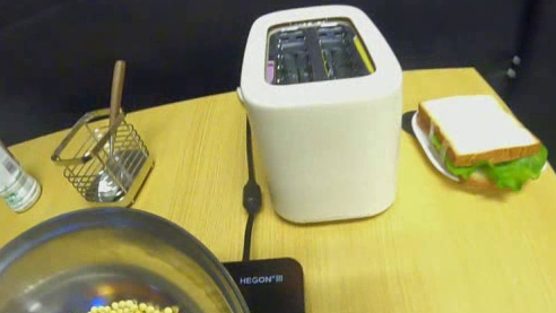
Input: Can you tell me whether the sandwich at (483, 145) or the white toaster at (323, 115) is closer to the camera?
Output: the white toaster
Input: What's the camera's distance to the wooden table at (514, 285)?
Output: 0.263 m
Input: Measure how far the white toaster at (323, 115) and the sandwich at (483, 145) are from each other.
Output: 0.176 m
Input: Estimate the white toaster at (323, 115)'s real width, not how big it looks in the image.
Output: 0.111 m
